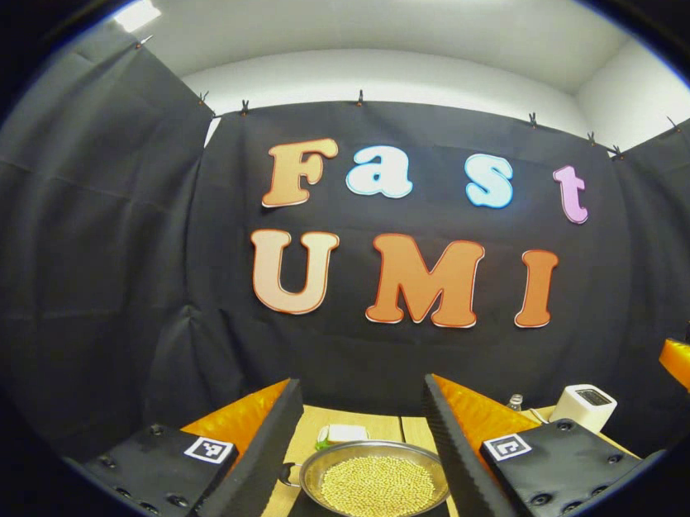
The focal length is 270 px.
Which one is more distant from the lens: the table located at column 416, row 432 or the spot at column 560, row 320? the spot at column 560, row 320
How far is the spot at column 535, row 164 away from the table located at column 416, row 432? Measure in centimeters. 105.2 centimetres
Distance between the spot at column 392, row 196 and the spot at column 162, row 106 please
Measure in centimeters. 94.9 centimetres
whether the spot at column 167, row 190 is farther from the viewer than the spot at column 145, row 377 yes
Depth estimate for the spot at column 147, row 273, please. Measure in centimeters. 67.9 centimetres
